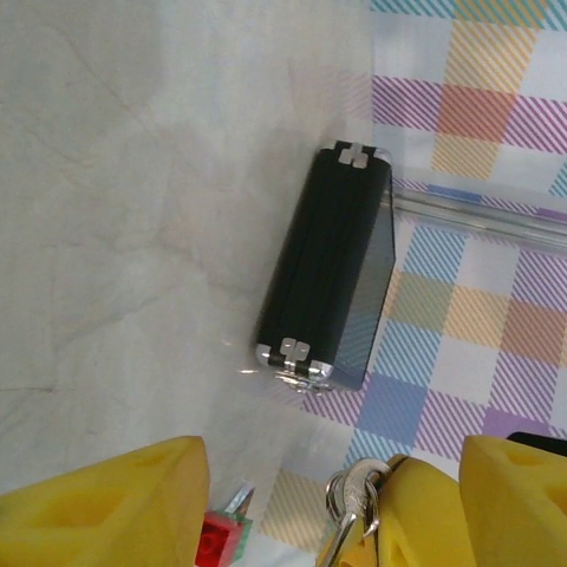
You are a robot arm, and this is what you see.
- gap between jaw tips and the black case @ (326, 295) (millimeters)?
- About 277 millimeters.
